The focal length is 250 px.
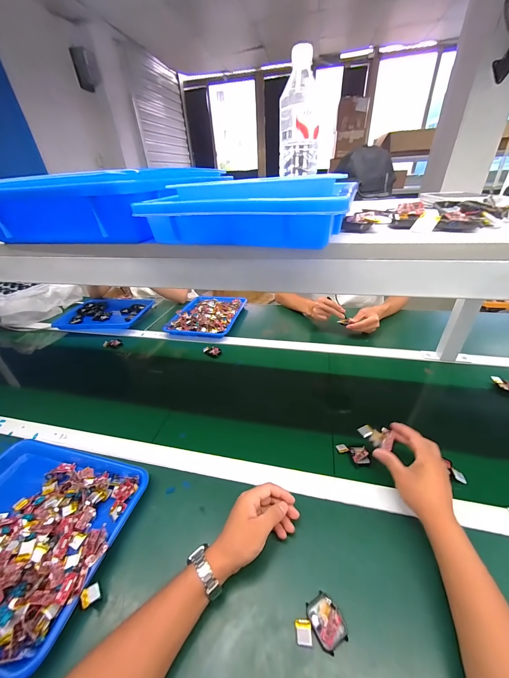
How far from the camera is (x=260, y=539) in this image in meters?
0.35

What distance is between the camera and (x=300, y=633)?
307mm

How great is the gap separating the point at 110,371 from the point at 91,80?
7.197 ft

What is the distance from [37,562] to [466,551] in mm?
577

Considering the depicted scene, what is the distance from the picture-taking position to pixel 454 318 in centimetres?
65.6

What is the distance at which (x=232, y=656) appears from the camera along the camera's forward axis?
299 millimetres

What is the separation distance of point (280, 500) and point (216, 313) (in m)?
0.72

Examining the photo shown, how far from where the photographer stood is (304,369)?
82.5 centimetres

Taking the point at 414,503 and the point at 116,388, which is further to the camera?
the point at 116,388

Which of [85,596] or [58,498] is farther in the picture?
[58,498]

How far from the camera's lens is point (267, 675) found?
0.29 metres

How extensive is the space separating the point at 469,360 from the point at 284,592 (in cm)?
71.5

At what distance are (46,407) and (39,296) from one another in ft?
2.00

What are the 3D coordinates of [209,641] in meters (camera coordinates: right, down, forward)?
(-0.055, 0.369, 0.309)

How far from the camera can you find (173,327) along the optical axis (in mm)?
913

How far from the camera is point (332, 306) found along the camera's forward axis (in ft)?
2.71

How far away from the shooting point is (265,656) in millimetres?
298

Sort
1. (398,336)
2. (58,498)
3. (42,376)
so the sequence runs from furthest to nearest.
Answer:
(42,376)
(398,336)
(58,498)

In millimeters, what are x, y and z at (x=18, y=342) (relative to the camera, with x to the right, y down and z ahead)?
(-997, 14, 1071)

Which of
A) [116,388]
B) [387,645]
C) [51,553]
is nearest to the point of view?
[387,645]

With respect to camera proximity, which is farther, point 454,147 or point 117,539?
point 454,147

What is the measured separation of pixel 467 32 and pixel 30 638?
311.6 cm

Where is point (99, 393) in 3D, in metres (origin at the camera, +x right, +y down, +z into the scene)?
(-1.017, 0.357, 1.664)
